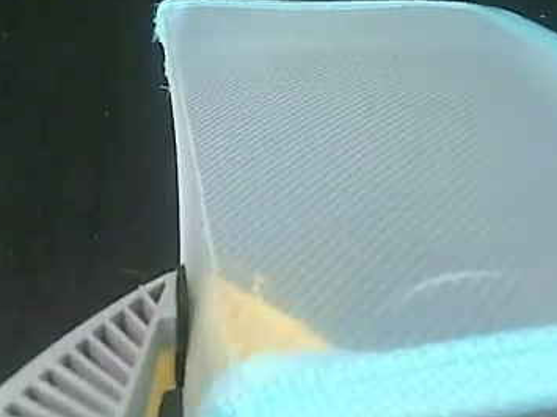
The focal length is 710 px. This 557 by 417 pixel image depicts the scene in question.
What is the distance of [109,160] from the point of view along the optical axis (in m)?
0.260

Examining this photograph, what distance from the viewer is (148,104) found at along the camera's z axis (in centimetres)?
26.2

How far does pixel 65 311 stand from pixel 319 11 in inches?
5.85

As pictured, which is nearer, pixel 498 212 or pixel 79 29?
pixel 498 212

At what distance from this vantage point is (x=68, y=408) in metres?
0.099

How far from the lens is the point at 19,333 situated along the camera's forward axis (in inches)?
10.79

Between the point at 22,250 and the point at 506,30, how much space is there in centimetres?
19.5

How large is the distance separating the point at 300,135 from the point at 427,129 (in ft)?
0.127

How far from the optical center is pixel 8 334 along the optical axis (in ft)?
0.900

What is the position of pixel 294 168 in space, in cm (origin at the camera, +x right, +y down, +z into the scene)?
(0.5, -1.2, 20.9)

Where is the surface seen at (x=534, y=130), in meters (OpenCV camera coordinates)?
(0.076, -0.023, 0.213)

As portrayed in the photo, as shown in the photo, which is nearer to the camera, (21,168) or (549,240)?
(549,240)

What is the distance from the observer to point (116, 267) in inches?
10.61

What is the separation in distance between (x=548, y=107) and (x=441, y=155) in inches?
1.48

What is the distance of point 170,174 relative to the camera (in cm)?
25.9

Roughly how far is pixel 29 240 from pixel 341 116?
0.436 feet

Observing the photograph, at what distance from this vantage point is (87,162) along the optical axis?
261 millimetres

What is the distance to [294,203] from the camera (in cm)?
20.0

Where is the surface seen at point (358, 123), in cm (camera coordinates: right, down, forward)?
(2.5, -2.7, 22.1)

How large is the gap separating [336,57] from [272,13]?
0.123 feet
